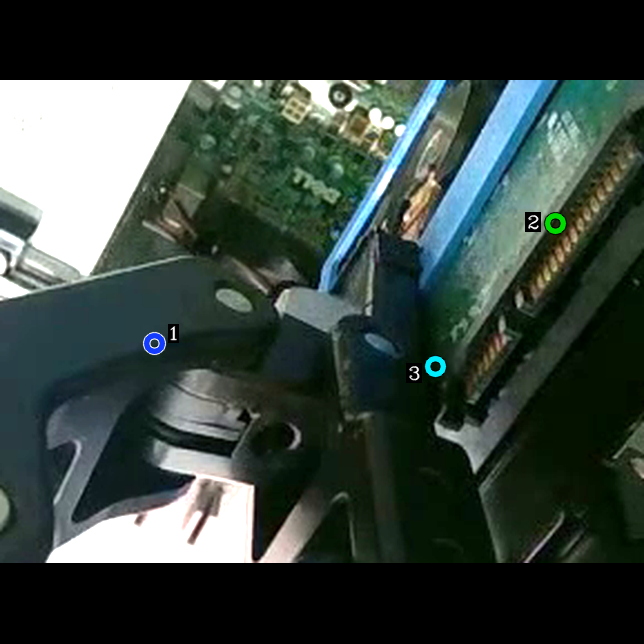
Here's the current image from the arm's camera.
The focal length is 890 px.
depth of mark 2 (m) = 0.113
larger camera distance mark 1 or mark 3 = mark 3
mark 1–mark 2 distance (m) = 0.053
